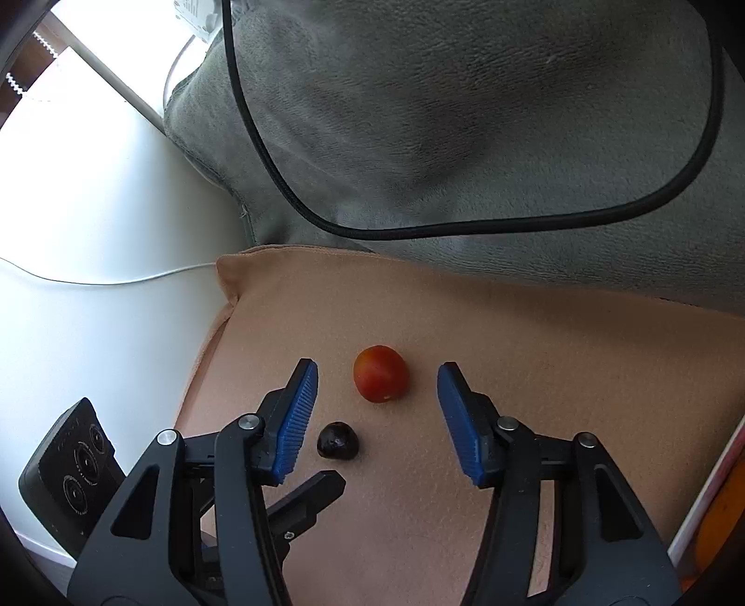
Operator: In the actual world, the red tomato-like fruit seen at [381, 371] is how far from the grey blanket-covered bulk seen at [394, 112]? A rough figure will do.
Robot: I'd say 123 mm.
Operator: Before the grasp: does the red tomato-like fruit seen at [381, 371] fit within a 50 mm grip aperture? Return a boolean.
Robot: True
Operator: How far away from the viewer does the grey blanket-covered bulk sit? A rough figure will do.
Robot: Approximately 86 mm.
